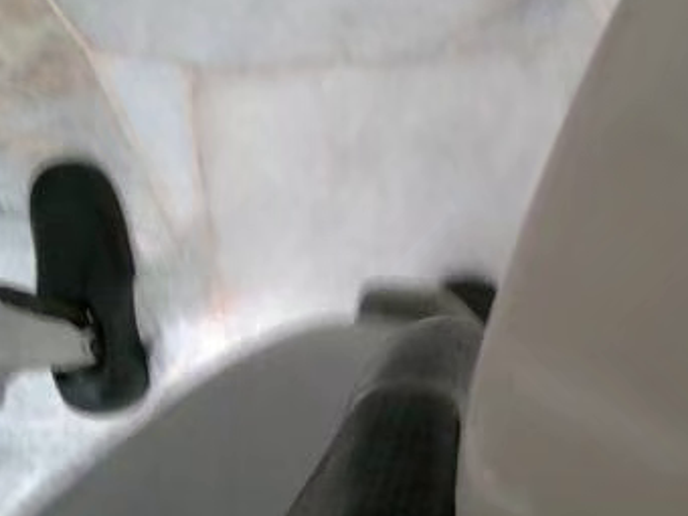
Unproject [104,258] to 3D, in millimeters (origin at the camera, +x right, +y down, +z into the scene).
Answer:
(-179, 1, 647)

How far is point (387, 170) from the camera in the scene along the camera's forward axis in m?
0.612

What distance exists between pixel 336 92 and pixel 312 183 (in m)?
0.069

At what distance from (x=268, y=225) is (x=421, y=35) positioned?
182 mm

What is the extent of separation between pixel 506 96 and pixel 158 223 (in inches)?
11.11

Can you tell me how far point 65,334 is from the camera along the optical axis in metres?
0.595

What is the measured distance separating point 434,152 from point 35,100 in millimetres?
304

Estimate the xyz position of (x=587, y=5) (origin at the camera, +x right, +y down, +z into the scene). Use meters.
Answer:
(0.172, -0.179, 0.569)

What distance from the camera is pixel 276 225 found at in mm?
636

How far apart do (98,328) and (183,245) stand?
8.8 centimetres

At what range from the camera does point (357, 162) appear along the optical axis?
0.616m

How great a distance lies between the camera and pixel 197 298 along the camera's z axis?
2.164ft

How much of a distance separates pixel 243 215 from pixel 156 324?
4.58 inches

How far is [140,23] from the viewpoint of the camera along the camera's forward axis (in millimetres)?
631

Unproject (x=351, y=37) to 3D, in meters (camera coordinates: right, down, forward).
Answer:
(0.006, -0.159, 0.603)

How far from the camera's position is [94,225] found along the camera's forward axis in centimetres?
64.6

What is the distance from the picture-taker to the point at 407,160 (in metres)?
0.609

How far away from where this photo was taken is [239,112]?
2.055 feet
